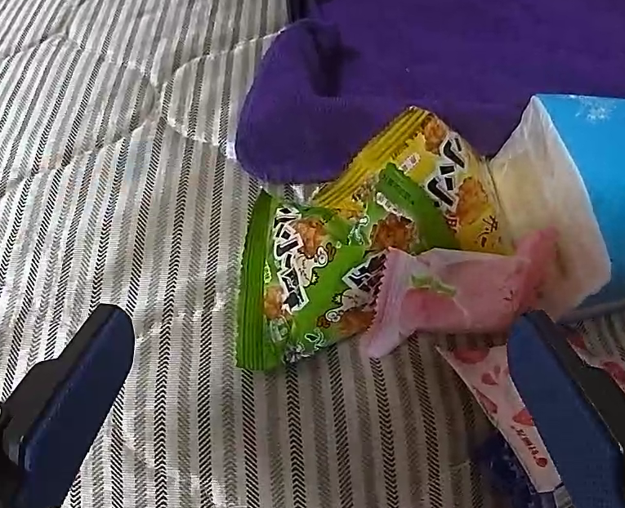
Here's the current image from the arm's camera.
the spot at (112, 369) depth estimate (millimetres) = 99
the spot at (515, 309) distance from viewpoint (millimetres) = 169
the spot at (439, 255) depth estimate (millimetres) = 167
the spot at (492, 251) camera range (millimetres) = 190
